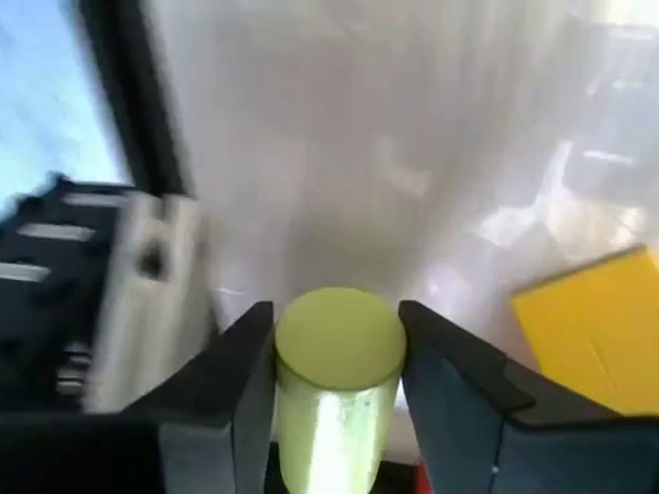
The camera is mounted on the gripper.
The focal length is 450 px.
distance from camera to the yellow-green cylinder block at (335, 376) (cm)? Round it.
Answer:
9
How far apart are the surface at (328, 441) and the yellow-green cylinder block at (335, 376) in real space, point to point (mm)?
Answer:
19
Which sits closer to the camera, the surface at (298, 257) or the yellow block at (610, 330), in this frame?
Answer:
yellow block at (610, 330)
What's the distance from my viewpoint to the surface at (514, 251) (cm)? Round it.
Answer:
11
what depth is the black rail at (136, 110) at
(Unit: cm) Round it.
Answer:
11
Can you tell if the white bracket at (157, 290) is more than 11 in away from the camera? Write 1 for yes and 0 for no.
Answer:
0
